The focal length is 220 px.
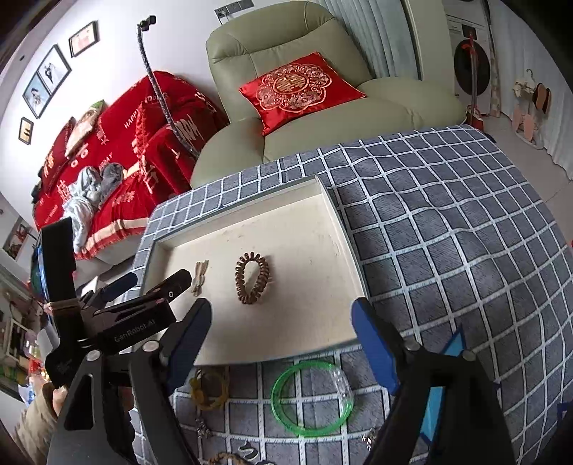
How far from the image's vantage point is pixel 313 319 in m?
0.207

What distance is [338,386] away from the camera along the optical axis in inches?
6.39

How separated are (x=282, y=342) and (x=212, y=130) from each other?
4.269 ft

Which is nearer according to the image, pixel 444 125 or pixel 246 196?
pixel 246 196

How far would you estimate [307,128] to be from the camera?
0.620 metres

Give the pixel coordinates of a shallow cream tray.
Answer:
(344, 229)

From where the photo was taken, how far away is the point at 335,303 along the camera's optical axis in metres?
0.209

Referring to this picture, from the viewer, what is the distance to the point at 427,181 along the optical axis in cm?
24.8

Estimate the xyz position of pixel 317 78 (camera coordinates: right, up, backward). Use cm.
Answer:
(14.3, 65.1, -67.2)

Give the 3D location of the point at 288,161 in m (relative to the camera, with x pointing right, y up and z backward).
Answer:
(0.015, 0.151, -0.380)

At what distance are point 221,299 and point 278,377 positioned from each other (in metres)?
0.117

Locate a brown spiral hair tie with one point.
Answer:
(251,278)

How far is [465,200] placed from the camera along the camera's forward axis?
21.0 cm

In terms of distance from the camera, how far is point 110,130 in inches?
41.45

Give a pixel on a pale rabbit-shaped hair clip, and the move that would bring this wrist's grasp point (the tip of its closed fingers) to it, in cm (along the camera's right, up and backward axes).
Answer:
(200, 277), offset (-11.2, -0.9, -15.8)

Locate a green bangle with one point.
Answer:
(311, 399)

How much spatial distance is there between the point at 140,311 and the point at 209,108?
142.0 centimetres

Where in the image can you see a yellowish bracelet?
(210, 390)

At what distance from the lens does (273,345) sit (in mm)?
204

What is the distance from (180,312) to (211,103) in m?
1.462

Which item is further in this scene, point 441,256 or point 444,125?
point 444,125

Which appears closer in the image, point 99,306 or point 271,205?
point 99,306
